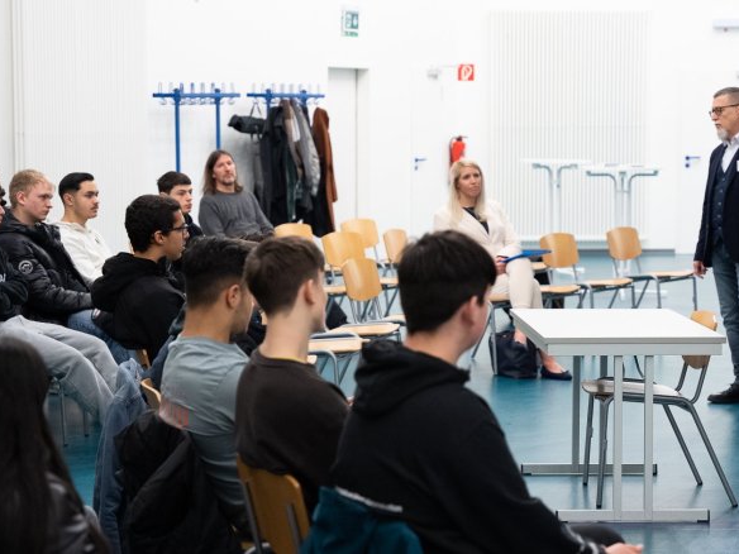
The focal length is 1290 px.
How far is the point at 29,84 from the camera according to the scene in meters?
9.44

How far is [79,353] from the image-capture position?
5783 millimetres

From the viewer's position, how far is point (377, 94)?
1306cm

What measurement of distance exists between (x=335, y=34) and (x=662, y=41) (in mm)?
4136

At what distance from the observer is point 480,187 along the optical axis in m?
7.91

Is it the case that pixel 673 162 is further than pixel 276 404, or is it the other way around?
pixel 673 162

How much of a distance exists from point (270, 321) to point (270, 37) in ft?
29.3

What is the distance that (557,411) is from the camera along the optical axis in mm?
6642

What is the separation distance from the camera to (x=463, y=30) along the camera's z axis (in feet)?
47.0

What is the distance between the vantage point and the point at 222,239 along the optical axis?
3.59 metres

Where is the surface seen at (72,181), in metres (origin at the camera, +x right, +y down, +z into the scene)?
(-1.53, -0.49, 6.81)

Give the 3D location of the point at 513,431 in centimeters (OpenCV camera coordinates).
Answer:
(69, 74, 616)

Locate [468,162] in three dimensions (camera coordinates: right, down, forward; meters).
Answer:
(0.61, -0.70, 7.92)

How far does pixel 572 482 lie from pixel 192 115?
6.58m

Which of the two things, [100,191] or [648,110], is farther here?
[648,110]

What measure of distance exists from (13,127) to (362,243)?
2657 mm

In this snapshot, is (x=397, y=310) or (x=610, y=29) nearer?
(x=397, y=310)

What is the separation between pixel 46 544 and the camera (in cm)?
207

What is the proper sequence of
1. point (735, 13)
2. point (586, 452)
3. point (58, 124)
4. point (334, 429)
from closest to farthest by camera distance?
1. point (334, 429)
2. point (586, 452)
3. point (58, 124)
4. point (735, 13)

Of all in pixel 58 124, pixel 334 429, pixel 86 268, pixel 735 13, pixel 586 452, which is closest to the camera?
pixel 334 429

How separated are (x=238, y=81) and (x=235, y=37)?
38cm

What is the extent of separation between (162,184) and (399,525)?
17.4ft

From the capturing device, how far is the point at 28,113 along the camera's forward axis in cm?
943
